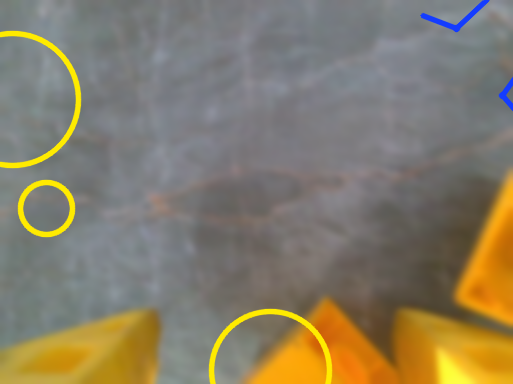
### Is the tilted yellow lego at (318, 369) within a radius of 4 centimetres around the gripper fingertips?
Yep.

